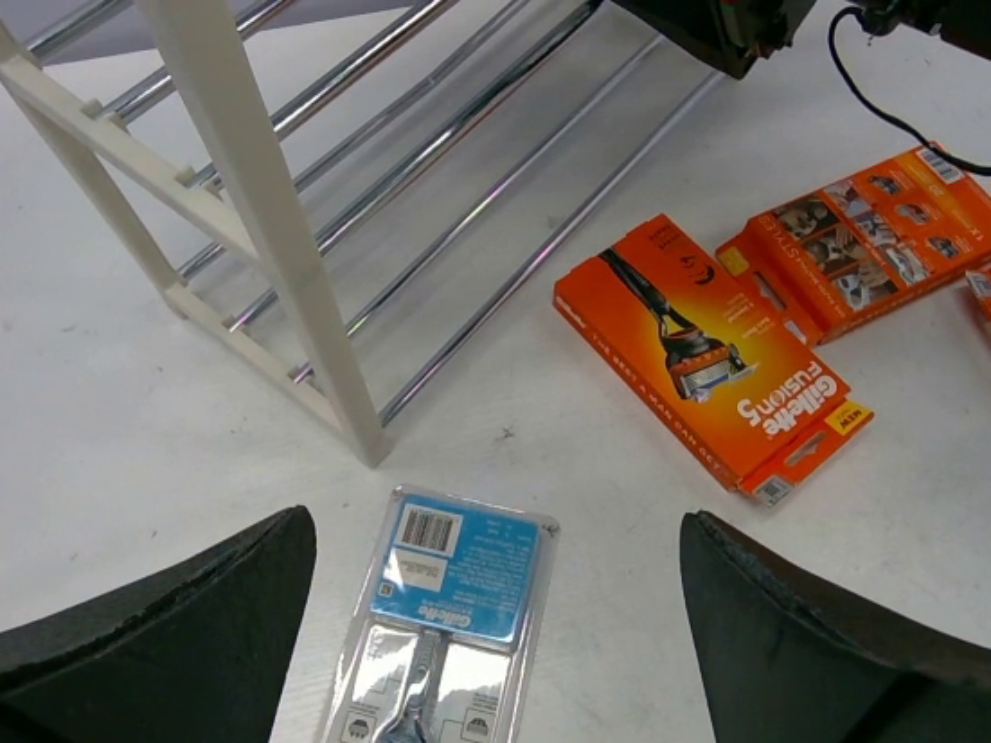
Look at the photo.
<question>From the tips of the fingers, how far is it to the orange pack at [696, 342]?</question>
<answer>About 32.9 centimeters</answer>
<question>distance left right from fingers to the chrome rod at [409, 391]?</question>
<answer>7.1 centimeters left</answer>
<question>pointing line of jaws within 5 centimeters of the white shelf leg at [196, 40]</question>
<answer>No</answer>
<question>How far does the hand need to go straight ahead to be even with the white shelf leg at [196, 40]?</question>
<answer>About 10.1 centimeters</answer>
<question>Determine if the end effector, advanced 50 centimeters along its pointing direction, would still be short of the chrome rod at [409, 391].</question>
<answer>No</answer>
